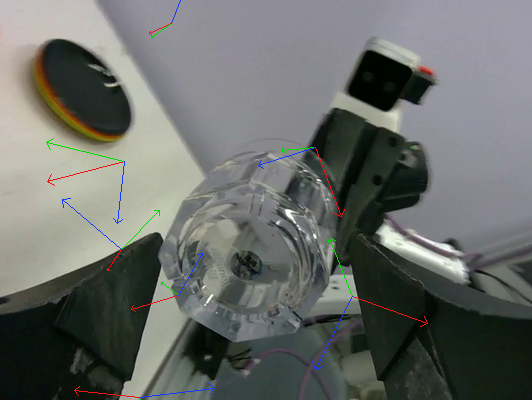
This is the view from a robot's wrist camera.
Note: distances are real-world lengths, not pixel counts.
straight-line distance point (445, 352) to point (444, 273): 0.409 m.
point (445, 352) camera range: 0.069 m.
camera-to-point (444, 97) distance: 0.613 m.
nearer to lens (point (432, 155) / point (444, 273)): Point (444, 273).
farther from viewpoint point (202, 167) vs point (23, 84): Point (202, 167).
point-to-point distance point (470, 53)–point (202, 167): 0.580 m.
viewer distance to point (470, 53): 0.575 m.
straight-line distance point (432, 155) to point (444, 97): 0.113 m.
